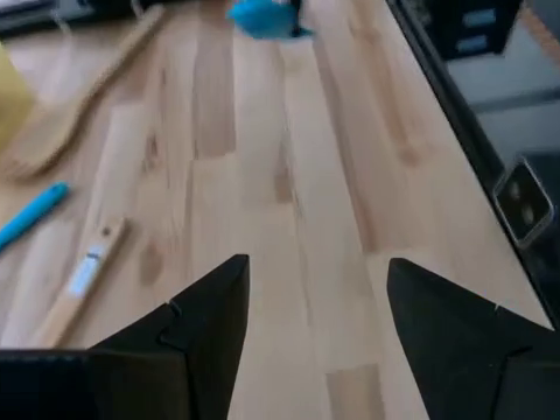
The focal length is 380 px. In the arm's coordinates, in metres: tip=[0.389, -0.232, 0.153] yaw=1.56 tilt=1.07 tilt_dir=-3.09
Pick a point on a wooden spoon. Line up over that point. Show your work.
Wooden spoon: pixel (41, 140)
Where the gripper would land: (327, 405)
Error right in the picture ≈ -0.270 m
Error up in the picture ≈ 0.246 m
Picture right, in the arm's axes = (cos(yaw), sin(yaw)) = (cos(1.56), sin(1.56)) = (0.011, 1.000)
Picture up, in the arm's axes = (-sin(yaw), cos(yaw)) = (-1.000, 0.011)
Move = error right · picture right + error up · picture up = -0.270 · (0.011, 1.000) + 0.246 · (-1.000, 0.011) = (-0.249, -0.267) m
Target = tip + move = (0.389, -0.232) + (-0.249, -0.267) = (0.140, -0.499) m
Length of the move = √((-0.249)² + (-0.267)²) = 0.365 m
Lined up before moving (within 0.02 m)? 0.365 ≥ 0.02, so no
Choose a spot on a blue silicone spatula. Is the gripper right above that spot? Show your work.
Blue silicone spatula: pixel (54, 194)
Where the gripper would land: (327, 405)
Error right in the picture ≈ -0.228 m
Error up in the picture ≈ 0.172 m
Picture right, in the arm's axes = (cos(yaw), sin(yaw)) = (cos(1.56), sin(1.56)) = (0.011, 1.000)
Picture up, in the arm's axes = (-sin(yaw), cos(yaw)) = (-1.000, 0.011)
Move = error right · picture right + error up · picture up = -0.228 · (0.011, 1.000) + 0.172 · (-1.000, 0.011) = (-0.175, -0.226) m
Target = tip + move = (0.389, -0.232) + (-0.175, -0.226) = (0.214, -0.458) m
Length of the move = √((-0.175)² + (-0.226)²) = 0.286 m
Lined up (within 0.02 m)? 0.286 ≥ 0.02, so no
